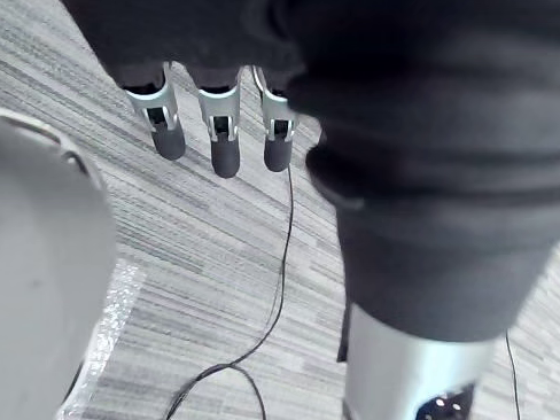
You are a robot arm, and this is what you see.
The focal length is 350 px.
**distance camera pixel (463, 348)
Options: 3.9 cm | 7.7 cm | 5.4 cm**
7.7 cm

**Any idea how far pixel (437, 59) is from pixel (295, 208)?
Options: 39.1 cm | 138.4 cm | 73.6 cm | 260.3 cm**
73.6 cm

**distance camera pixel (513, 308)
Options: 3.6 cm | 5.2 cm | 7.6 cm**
7.6 cm

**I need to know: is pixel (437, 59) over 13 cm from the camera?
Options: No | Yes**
No

